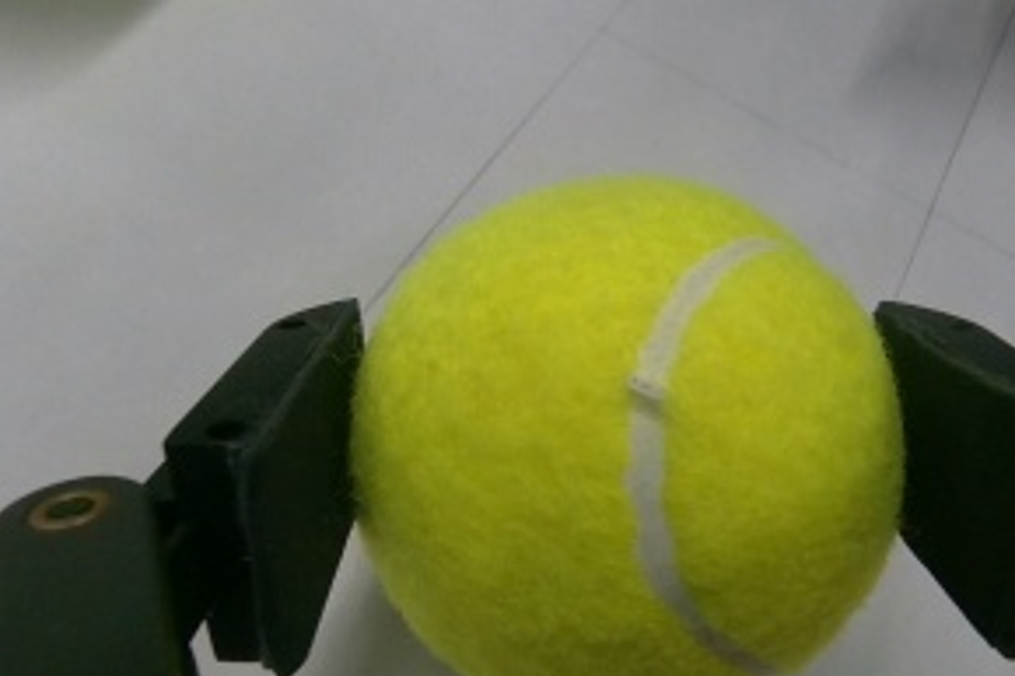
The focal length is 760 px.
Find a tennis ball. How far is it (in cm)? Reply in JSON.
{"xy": [624, 436], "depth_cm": 7.6}
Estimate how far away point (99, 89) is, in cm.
15.4
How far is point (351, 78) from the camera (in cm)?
16.7
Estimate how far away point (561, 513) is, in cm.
7.8
